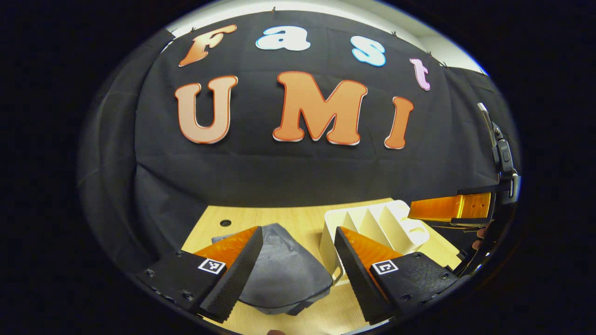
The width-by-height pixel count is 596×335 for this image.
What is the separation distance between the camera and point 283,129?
586 millimetres

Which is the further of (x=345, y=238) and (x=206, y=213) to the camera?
(x=206, y=213)

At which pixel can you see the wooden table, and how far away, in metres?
(288, 218), 0.708 metres

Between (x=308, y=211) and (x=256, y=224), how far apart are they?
0.28 m

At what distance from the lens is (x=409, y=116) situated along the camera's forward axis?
2.084 feet

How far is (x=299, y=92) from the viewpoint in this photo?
0.53m

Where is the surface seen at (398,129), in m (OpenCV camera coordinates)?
(0.569, -0.256, 0.662)

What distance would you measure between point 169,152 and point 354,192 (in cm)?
103.8

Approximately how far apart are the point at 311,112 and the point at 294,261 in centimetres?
63.8

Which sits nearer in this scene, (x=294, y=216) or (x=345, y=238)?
(x=345, y=238)

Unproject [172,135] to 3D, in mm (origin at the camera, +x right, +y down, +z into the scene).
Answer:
(-618, -193, 524)

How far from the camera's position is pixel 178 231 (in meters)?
0.61

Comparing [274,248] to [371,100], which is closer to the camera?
[274,248]

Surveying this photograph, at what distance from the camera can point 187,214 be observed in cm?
68.2

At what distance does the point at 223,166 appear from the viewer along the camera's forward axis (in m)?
0.63

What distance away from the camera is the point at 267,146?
2.021ft

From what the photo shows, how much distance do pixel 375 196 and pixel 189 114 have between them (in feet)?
3.75

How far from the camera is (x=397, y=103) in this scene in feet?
1.97
